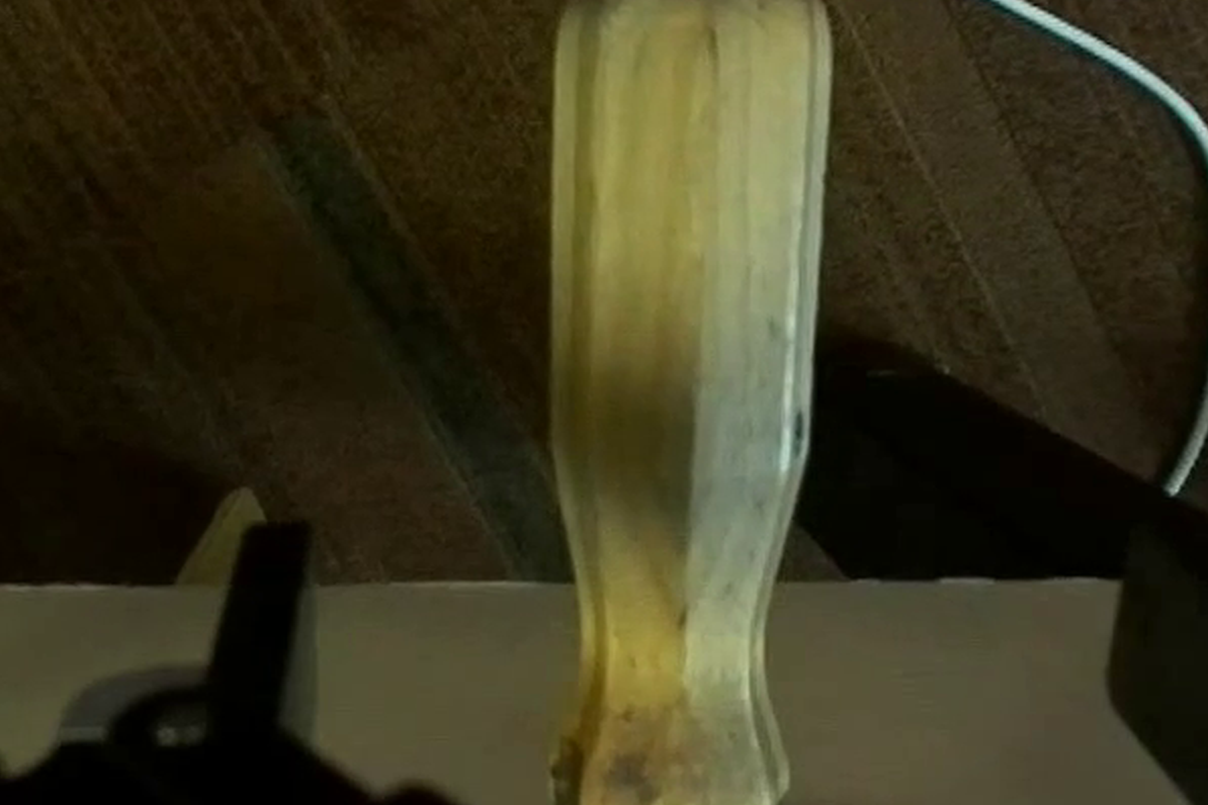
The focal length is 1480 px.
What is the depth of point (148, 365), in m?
1.039
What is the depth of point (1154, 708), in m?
0.151
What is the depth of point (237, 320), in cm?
103.6
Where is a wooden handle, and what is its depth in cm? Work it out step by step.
Pixel: (691, 110)
Endpoints: (553, 429), (806, 436)
Size in pixels = √((806 - 553)² + (436 - 429)²) = 253 px
Actual size ≈ 3.4 cm
Depth = focal length · actual size / size in pixels = 1480 · 3.4 / 253 = 19.9 cm
